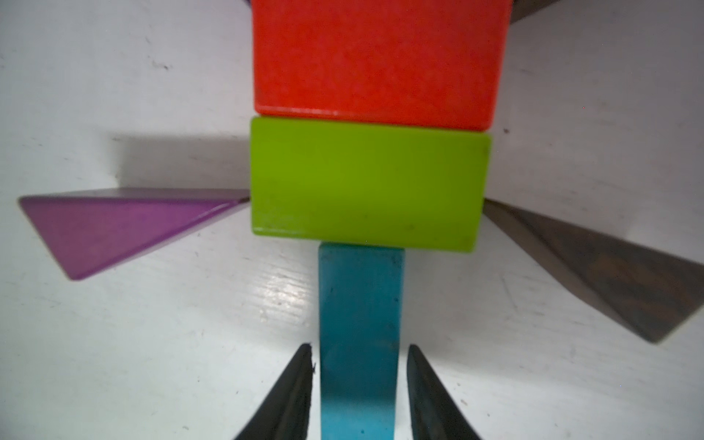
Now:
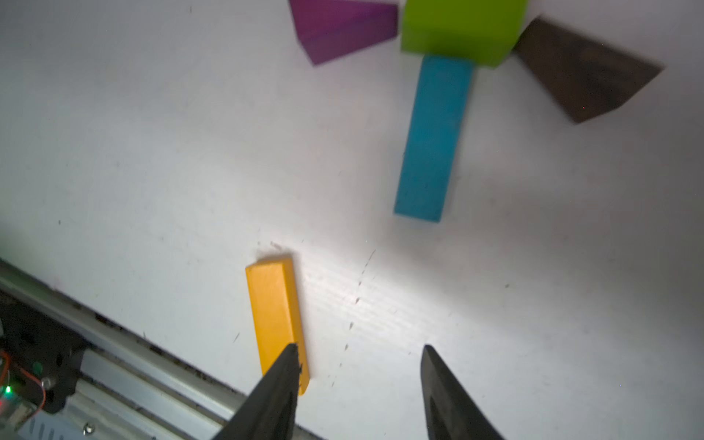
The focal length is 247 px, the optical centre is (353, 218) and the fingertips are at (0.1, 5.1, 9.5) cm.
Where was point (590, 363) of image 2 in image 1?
out of view
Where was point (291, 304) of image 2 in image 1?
out of view
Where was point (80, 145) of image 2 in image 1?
out of view
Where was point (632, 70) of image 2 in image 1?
[675, 288]
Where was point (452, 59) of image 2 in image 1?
[368, 250]
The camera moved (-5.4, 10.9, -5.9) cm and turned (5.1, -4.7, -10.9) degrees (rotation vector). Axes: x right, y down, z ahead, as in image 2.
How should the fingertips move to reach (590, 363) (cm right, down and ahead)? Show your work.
In image 1: out of view, so can't triangulate
Depth ~ 15.9 cm
Right of the camera ~ 15.2 cm
Down from the camera ~ 8.7 cm
From the fingertips = (right, down, depth) - fingertips = (15.2, 8.7, 15.9) - (0.1, 5.1, 9.5) = (15.1, 3.6, 6.4) cm
Between the fingers? no
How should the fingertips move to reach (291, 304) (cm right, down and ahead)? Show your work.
In image 1: out of view, so can't triangulate
Depth ~ 17.3 cm
Right of the camera ~ -4.4 cm
Down from the camera ~ 5.6 cm
From the fingertips = (right, down, depth) - fingertips = (-4.4, 5.6, 17.3) - (0.1, 5.1, 9.5) = (-4.5, 0.5, 7.8) cm
Between the fingers? no
